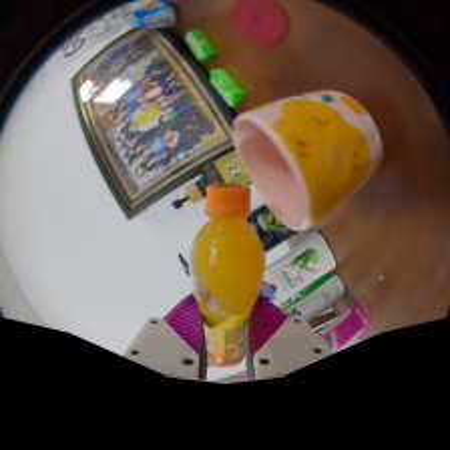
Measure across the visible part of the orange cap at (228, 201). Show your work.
True size ≈ 1.5 cm
Opposite edges: (228, 185), (228, 215)
Size in pixels = 215 - 185 = 30 px
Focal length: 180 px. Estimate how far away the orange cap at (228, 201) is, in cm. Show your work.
Depth = focal length · true size / size in pixels = 180 · 1.5 / 30 = 9.0 cm
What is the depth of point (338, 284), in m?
0.274
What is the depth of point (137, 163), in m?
0.374
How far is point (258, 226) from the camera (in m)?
0.283
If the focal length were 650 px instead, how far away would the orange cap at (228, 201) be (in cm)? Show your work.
Depth = focal length · true size / size in pixels = 650 · 1.5 / 30 = 32.5 cm
